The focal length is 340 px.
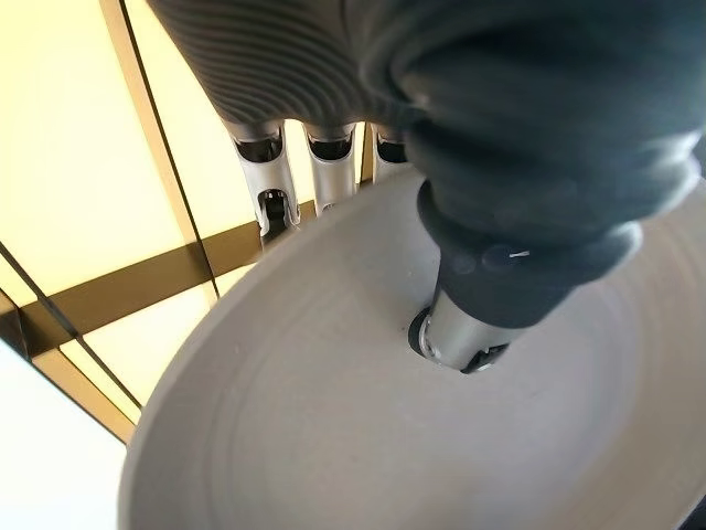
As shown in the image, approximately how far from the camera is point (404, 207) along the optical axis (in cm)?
9.6

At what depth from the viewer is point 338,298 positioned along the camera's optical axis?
0.11 m

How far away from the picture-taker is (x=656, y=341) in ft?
0.48

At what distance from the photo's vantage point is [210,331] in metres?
0.09

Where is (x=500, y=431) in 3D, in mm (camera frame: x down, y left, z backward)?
(63, -60, -150)

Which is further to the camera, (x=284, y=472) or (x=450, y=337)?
(x=284, y=472)

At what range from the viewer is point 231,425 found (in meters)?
0.11

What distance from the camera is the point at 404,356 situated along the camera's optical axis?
0.422ft

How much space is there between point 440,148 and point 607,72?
0.02 meters

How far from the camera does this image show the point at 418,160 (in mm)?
64

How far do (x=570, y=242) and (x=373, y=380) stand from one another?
0.286ft

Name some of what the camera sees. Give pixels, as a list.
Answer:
- plate [364, 443]

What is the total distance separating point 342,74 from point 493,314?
2.31 inches

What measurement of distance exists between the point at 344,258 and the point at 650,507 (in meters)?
0.18

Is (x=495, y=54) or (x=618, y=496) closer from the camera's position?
(x=495, y=54)

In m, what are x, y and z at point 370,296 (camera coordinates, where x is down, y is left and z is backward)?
(0.004, -0.003, -0.112)

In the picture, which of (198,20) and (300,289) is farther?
(300,289)

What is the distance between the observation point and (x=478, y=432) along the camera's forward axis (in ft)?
0.48
